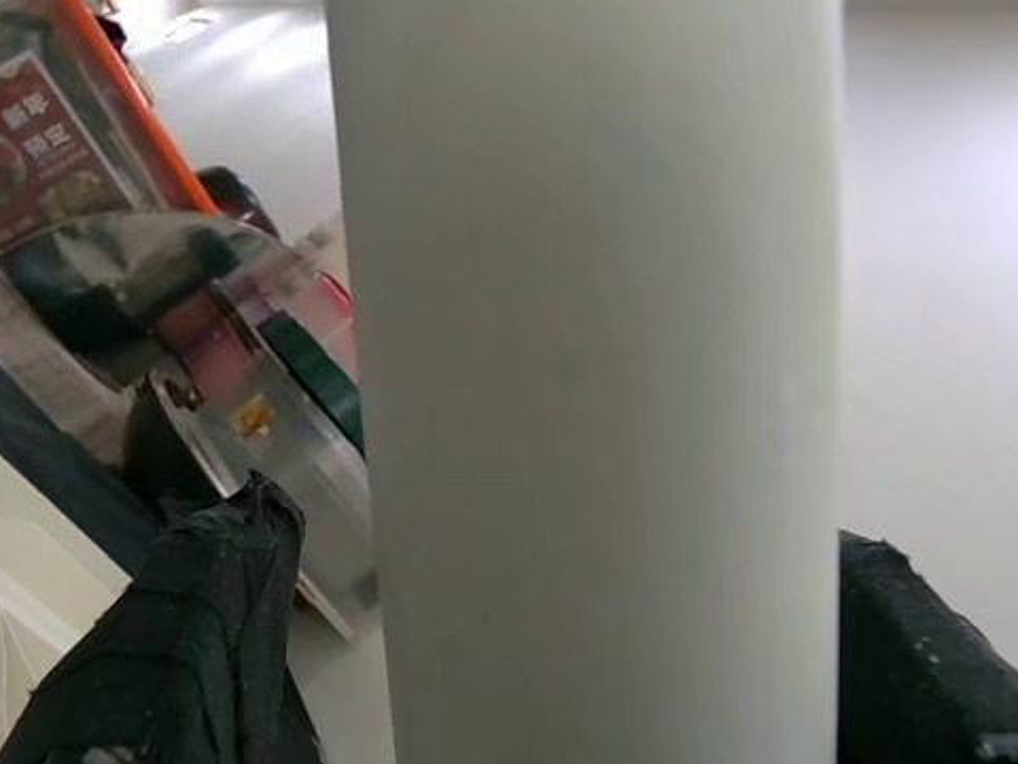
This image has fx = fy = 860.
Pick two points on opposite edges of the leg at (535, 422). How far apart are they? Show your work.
Actual size ≈ 3.7 cm
Opposite edges: (365, 422), (834, 422)
Apparent size = 834 - 365 = 469 px
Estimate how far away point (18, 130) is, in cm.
109.1
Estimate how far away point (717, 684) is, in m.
0.064
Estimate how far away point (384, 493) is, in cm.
7.3
